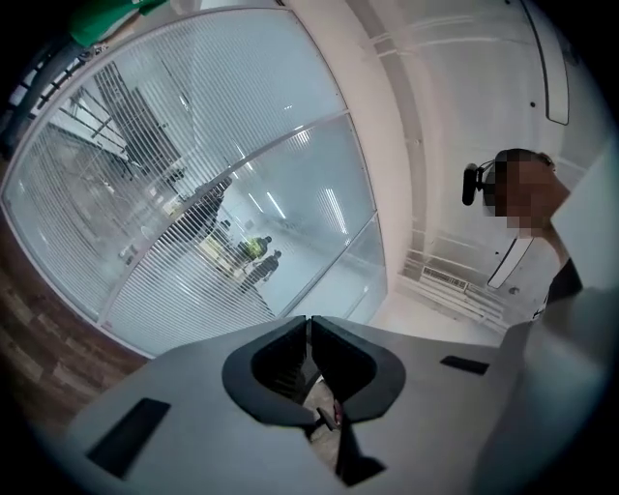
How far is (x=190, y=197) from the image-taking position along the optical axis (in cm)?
53.0

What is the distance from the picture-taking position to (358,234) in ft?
4.54

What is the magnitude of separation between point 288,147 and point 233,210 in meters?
0.47

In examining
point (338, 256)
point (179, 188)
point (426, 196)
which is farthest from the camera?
point (426, 196)

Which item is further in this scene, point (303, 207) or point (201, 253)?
point (303, 207)

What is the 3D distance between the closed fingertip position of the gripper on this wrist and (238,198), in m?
0.74

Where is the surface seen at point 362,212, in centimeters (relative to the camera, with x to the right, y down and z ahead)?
(51.5, -33.5, 133.2)

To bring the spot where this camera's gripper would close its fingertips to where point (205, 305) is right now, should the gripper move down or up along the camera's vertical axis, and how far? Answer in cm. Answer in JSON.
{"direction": "down", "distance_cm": 28.5}

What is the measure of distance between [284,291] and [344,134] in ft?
4.23

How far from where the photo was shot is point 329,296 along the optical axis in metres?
1.40

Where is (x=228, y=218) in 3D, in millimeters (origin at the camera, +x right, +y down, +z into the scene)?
(-402, -147, 677)

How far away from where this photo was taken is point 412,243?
8.537 ft

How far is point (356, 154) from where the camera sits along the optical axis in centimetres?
108.1

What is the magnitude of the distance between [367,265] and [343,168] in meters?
1.14

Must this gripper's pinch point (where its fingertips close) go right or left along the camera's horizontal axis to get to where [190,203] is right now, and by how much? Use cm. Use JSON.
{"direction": "left", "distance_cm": 54.1}

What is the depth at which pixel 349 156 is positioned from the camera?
1.04 m

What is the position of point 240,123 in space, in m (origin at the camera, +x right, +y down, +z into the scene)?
(-0.329, -0.600, 0.542)

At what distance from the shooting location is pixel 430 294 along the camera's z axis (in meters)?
2.16

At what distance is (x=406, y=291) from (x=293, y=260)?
284.4 cm

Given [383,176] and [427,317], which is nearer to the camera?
[383,176]

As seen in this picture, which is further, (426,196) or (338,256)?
(426,196)

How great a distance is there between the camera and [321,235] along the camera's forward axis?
1110mm

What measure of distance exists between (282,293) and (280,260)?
272 millimetres

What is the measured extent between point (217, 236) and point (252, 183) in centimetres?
32.9

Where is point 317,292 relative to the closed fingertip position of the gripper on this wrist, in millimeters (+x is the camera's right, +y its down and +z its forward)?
(75, 356, 1165)

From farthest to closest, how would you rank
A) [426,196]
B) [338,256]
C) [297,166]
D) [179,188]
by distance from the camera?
[426,196] > [338,256] > [297,166] > [179,188]

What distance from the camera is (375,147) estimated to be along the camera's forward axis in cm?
117.7
